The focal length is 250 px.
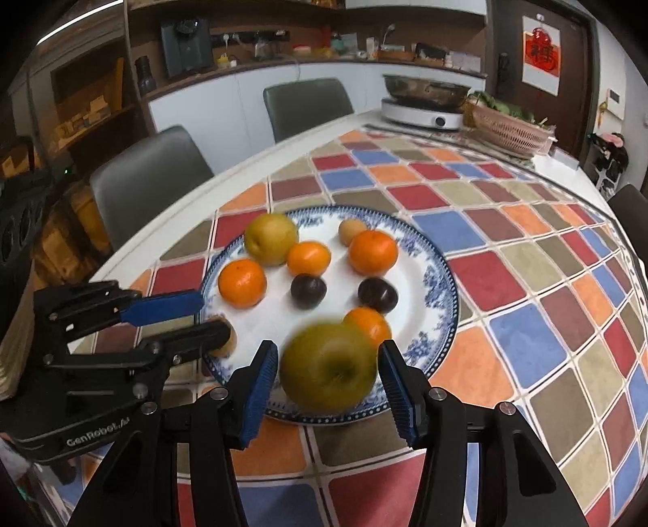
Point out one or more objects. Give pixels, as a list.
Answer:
- large green pear (328, 366)

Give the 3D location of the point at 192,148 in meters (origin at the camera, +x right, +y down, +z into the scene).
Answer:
(-0.428, -0.412, 0.627)

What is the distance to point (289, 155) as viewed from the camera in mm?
441

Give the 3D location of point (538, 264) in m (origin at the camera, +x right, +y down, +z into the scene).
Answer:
(0.238, -0.016, 0.209)

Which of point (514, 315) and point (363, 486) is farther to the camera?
point (514, 315)

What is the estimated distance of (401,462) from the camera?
0.380 feet

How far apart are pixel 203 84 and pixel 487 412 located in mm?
1097

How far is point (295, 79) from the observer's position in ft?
3.15

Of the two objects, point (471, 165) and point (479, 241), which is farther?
point (471, 165)

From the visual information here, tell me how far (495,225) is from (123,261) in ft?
1.66

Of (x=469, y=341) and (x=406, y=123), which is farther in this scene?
(x=406, y=123)

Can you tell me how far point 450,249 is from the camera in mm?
233

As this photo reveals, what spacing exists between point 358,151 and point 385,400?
436mm

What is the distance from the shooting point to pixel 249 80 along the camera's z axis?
0.78m

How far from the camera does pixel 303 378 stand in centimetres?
9.6

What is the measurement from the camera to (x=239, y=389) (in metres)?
0.08

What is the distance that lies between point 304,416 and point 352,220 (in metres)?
0.17

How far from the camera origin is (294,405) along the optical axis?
137 millimetres
